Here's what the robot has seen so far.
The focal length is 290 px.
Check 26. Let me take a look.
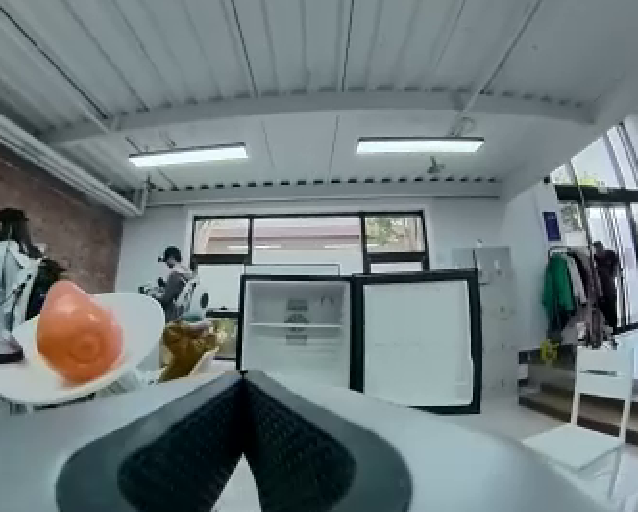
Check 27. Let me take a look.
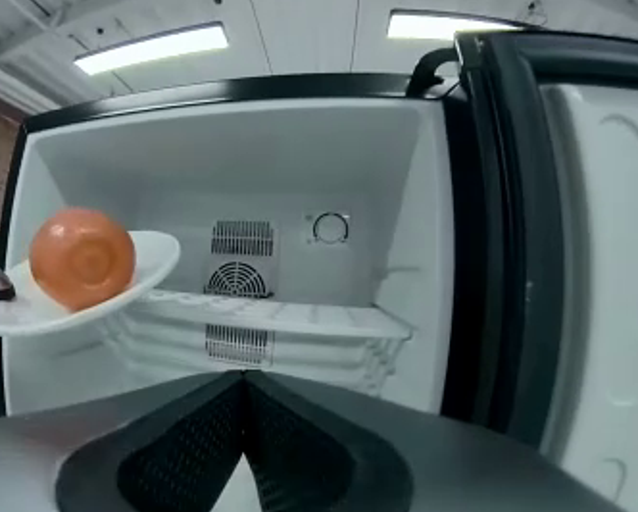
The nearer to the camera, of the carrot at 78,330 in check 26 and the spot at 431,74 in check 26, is the carrot at 78,330 in check 26.
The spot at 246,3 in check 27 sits 1.51 m from the camera.
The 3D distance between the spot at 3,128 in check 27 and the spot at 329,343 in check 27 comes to 3.33 m.
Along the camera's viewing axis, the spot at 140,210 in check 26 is 3.70 m out.
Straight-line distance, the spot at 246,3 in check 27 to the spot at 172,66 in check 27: 1.03 m.
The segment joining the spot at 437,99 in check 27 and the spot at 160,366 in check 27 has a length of 0.45 m.
